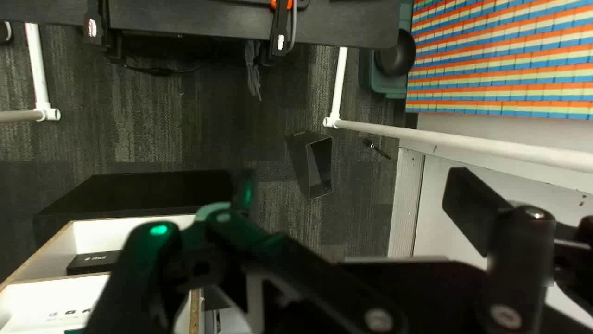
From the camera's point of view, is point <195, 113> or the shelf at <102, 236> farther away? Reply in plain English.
In this photo, of the shelf at <102, 236> and point <195, 113>, the more distant one is point <195, 113>.
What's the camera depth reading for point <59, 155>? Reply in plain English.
The photo places point <59, 155> at a depth of 1.215 m.
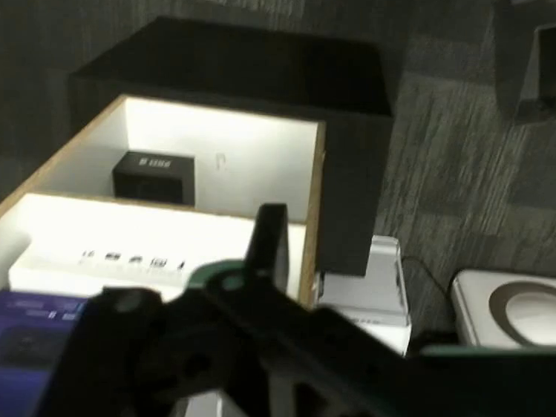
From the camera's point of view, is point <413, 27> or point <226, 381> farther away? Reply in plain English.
In this photo, of point <226, 381> and point <413, 27>, the more distant one is point <413, 27>.
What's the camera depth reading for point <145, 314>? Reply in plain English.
The photo places point <145, 314> at a depth of 0.107 m.
